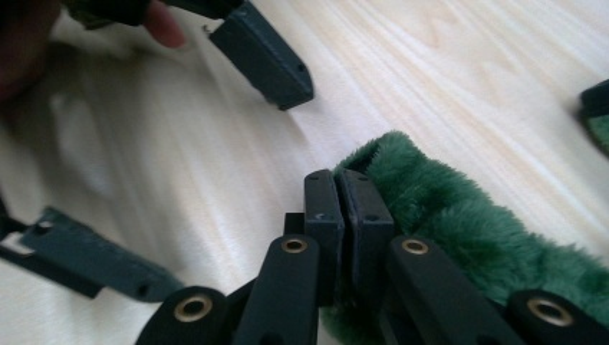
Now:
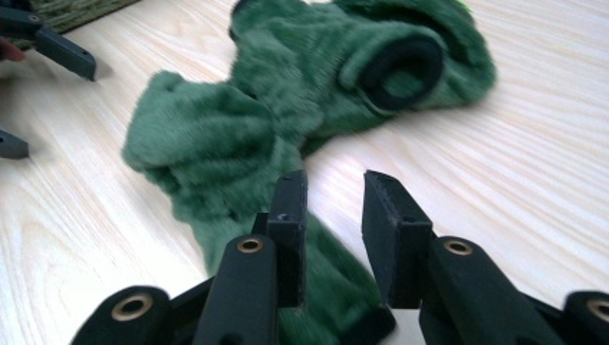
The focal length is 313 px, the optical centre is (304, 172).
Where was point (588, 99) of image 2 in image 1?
out of view
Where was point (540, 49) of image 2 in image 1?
out of view
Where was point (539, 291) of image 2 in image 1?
out of view
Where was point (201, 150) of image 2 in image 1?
out of view
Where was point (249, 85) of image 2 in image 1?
out of view
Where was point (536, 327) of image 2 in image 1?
on the gripper
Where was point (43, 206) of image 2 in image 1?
out of view
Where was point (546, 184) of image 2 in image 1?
out of view
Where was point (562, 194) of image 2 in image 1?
out of view
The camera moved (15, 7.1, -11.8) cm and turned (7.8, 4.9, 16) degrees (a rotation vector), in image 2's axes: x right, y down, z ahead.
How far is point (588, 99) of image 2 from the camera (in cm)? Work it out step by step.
Same point in image 1: out of view, so can't triangulate
Depth by eye ≈ 20.7 cm
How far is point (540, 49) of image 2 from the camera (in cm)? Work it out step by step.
Same point in image 1: out of view, so can't triangulate
Depth by eye ≈ 24.0 cm
